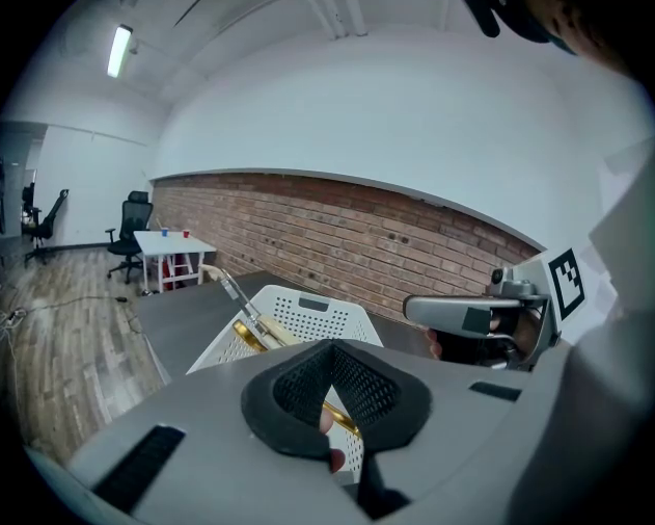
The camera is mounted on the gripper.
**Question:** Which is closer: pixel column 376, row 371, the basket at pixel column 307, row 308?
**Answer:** pixel column 376, row 371

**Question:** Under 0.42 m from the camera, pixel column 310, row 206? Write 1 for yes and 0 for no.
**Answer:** 0

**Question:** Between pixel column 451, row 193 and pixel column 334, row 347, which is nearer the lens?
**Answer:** pixel column 334, row 347

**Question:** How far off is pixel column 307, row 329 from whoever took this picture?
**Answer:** around 0.406 m

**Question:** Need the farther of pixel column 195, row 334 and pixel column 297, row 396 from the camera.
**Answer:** pixel column 195, row 334

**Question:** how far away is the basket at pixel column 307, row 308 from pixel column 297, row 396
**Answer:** around 0.340 m

